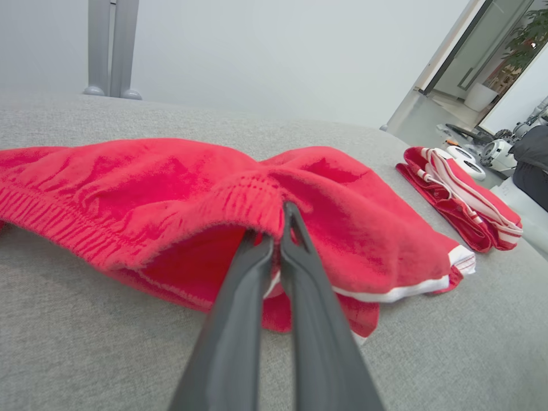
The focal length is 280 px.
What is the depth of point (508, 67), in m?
3.63
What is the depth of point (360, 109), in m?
0.99
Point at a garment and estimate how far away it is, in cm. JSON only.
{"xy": [486, 223], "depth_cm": 34.8}
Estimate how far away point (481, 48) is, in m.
3.79
